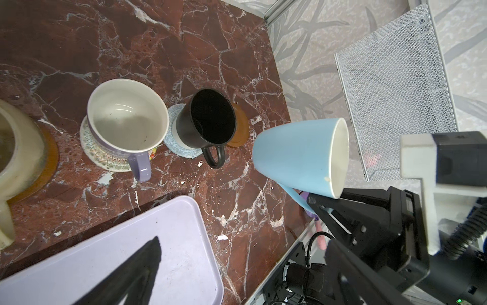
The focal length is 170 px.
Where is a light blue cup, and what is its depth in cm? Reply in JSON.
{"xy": [300, 151], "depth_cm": 18.5}
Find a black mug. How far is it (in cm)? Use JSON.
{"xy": [205, 122], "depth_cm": 35.3}
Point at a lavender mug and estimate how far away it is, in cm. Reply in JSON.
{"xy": [127, 110], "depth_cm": 27.8}
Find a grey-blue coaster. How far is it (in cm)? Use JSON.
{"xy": [190, 154], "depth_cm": 34.9}
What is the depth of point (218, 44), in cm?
45.4
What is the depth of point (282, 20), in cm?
64.9
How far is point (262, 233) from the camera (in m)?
0.453
